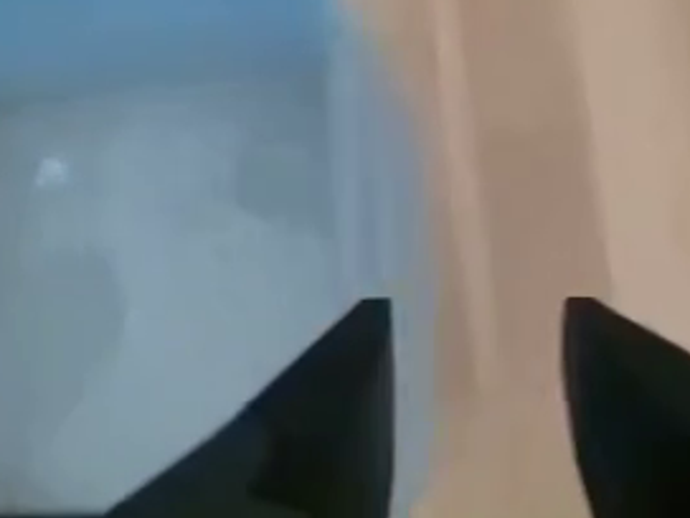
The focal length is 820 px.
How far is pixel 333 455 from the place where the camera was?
2.61 inches

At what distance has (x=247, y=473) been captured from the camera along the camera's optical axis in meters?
0.064

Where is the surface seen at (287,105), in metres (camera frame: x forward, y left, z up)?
(0.316, 0.021, 0.059)

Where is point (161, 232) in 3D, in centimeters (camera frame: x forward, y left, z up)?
(32.0, 6.9, 1.1)

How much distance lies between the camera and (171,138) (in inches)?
12.67

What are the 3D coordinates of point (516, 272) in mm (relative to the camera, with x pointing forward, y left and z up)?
(322, -68, -5)

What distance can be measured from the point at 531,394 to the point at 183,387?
0.131 m

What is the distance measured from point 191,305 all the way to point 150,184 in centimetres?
4.9

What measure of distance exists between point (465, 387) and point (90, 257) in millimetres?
151

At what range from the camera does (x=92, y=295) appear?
12.55 inches

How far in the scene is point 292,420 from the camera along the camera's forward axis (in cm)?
7.2

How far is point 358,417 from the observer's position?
0.074 m

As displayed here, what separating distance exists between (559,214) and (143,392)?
0.174 m

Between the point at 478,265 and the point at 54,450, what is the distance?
0.570 ft

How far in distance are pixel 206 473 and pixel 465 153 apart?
276 millimetres

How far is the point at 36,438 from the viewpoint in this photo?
0.319m

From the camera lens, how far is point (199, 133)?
321mm

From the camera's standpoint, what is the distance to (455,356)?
1.047 ft
